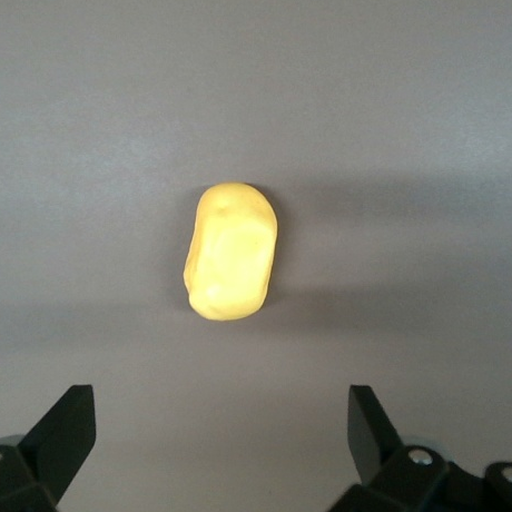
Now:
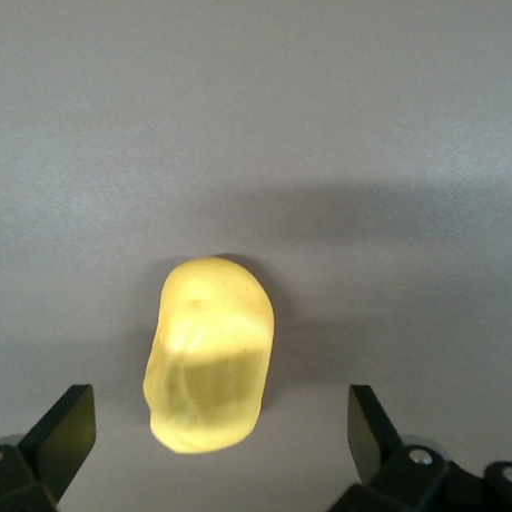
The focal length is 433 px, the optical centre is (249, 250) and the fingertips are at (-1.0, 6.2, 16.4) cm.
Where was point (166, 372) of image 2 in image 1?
[201, 257]
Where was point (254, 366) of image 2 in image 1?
[262, 253]
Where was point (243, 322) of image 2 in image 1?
[254, 223]
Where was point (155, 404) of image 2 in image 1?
[192, 283]
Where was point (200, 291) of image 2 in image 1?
[225, 202]
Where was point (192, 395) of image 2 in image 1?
[219, 272]
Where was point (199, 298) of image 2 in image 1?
[225, 207]
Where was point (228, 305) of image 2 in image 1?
[245, 211]
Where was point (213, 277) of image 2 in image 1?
[234, 193]
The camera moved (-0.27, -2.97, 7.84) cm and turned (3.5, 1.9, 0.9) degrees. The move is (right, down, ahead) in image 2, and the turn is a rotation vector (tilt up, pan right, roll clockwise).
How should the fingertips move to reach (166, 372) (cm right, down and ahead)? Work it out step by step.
In image 1: (201, 257)
Lens distortion: small
Without the rotation = (201, 257) rotated by (-3.5, -1.9, -0.9) degrees = (187, 284)
Shift in y = 284 - 372 = -88 px
Pixels from centre = 284 - 250 = 34 px
Depth = (focal length * move down - pixels from centre * move ahead) / shift = (433 * (-2.97) - 34 * 7.84) / (-88) = (-1286.01 - 266.56) / (-88) = -1552.57 / (-88) = 17.6 cm
Right of the camera = (x - centre x) * depth / focal length = (166 - 249) * 17.6 / 433 = -3.4 cm
Down from the camera = (y - centre y) * depth / focal length = (372 - 250) * 17.6 / 433 = 5.0 cm
From the fingertips = (right, down, depth) - fingertips = (-3.4, 5.0, 17.6) - (-1.0, 6.2, 16.4) = (-2.4, -1.2, 1.2) cm
Between the fingers? maybe
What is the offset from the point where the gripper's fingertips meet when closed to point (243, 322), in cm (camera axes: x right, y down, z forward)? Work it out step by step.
In image 1: (254, 223)
Lens distortion: small
Without the rotation = (254, 223) rotated by (-3.5, -1.9, -0.9) degrees = (239, 250)
Shift in y = 250 - 322 = -72 px
Pixels from centre = 250 - 250 = 0 px
Depth = (focal length * move down - pixels from centre * move ahead) / shift = (433 * (-2.97) - 0 * 7.84) / (-72) = (-1286.01 - 0) / (-72) = -1286.01 / (-72) = 17.9 cm
Right of the camera = (x - centre x) * depth / focal length = (243 - 249) * 17.9 / 433 = -0.2 cm
Down from the camera = (y - centre y) * depth / focal length = (322 - 250) * 17.9 / 433 = 3.0 cm
From the fingertips = (right, down, depth) - fingertips = (-0.2, 3.0, 17.9) - (-1.0, 6.2, 16.4) = (0.8, -3.2, 1.5) cm
Between the fingers? no
